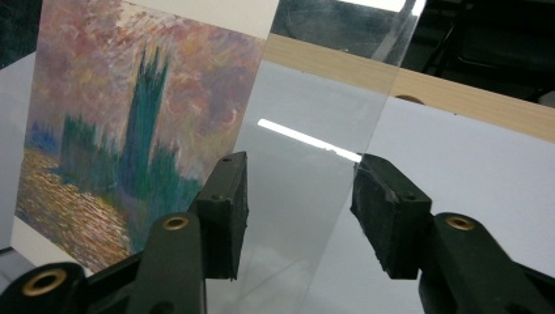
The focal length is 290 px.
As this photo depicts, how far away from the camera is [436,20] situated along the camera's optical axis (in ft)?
5.56

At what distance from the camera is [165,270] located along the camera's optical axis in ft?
0.18

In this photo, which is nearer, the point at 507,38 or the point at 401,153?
the point at 401,153

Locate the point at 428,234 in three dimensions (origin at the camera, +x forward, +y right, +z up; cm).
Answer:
(7.1, 3.8, -2.0)

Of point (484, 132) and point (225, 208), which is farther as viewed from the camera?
point (484, 132)

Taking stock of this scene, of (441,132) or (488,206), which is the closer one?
(488,206)

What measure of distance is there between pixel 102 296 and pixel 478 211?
1.004 feet

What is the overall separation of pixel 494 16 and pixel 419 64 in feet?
1.76

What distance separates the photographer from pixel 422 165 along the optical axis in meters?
0.30

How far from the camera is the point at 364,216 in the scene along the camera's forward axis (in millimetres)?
95

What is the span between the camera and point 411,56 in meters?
1.49

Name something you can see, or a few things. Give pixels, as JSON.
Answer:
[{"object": "sheet", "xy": [314, 145]}]

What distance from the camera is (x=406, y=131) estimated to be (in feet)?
1.07

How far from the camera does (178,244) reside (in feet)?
0.20

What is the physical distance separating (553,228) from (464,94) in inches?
8.23

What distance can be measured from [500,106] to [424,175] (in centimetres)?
19.5

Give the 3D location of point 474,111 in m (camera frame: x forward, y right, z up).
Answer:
(0.378, 0.264, 0.060)

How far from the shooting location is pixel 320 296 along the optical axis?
0.23 meters
